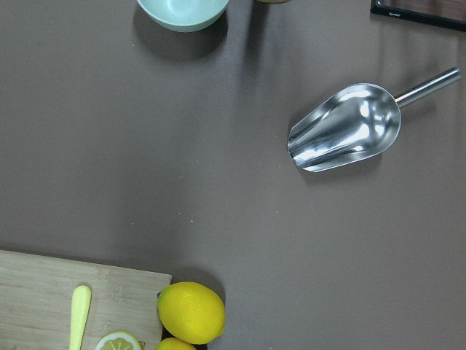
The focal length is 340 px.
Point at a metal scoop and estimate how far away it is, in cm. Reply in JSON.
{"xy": [354, 125], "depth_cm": 45.3}
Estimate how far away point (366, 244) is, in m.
0.467
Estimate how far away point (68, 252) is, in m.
0.446
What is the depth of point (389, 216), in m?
0.472
